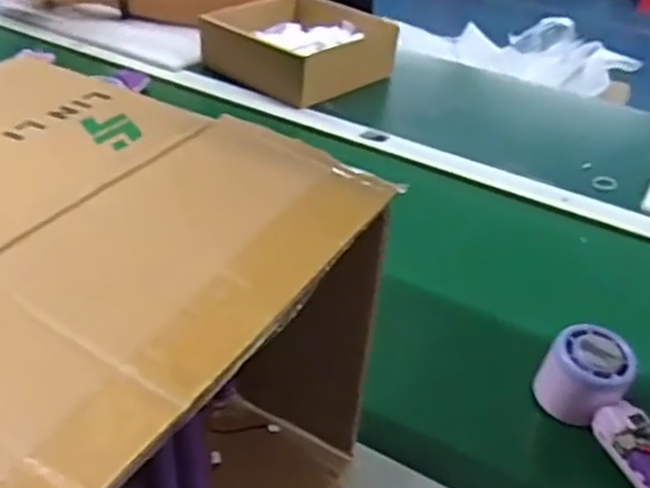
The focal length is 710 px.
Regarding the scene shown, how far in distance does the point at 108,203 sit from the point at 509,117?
2.400 ft

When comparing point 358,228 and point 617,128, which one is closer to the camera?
point 358,228

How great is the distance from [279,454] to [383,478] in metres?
0.07

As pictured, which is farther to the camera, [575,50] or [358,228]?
[575,50]

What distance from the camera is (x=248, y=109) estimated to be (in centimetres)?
94.4

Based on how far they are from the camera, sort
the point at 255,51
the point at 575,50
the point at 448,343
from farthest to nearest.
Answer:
the point at 575,50 > the point at 255,51 > the point at 448,343

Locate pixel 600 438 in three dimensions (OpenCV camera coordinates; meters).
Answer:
(0.189, 0.134, 0.497)

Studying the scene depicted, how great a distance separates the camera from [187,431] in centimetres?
43.3

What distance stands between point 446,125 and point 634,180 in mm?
228

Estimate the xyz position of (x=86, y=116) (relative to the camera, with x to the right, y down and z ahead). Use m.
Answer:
(-0.126, -0.067, 0.374)

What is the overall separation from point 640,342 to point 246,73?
586mm

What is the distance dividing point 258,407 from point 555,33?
177.1 cm

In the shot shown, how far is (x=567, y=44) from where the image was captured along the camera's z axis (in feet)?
6.53

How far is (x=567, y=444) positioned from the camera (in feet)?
1.81

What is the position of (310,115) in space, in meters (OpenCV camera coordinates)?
(-0.020, -0.163, 0.924)

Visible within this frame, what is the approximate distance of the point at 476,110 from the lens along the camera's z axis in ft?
3.12

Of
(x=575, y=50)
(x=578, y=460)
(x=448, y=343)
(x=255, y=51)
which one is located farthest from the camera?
(x=575, y=50)

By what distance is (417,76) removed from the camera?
1.01 meters

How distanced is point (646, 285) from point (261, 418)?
403 millimetres

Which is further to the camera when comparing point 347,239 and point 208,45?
point 208,45

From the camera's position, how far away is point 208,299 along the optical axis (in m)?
0.28

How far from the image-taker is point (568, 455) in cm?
55.0

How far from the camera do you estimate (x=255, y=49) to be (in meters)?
0.94
